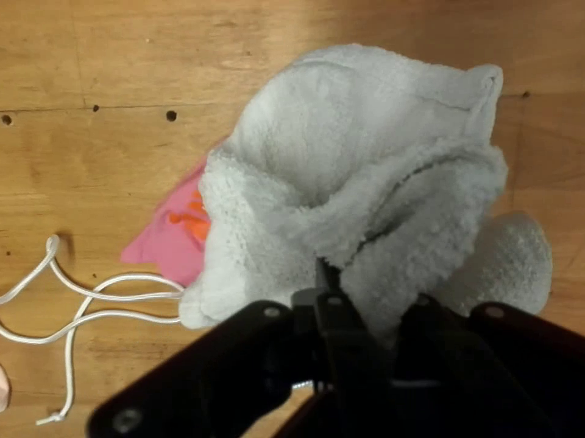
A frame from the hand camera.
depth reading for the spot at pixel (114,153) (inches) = 15.9
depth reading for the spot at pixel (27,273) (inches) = 17.5
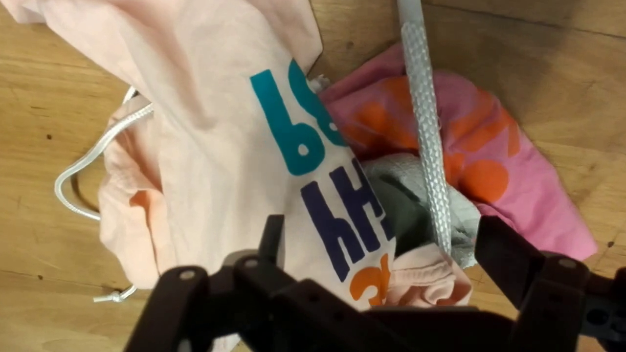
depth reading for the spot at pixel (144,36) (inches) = 7.8
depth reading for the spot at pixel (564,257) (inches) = 4.7
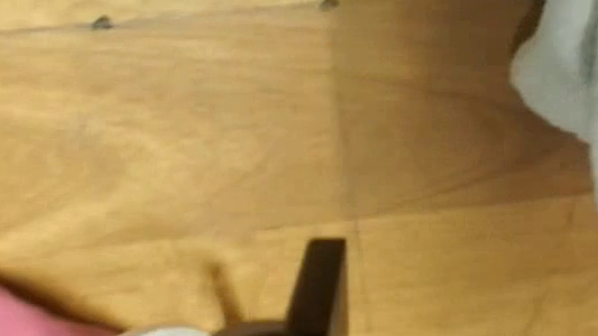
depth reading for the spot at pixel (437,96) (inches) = 10.6
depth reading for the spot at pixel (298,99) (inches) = 10.8
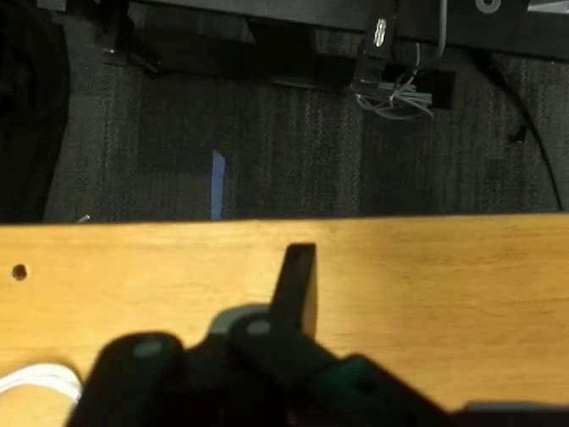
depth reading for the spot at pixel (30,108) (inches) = 52.9
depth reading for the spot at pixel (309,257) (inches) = 5.8
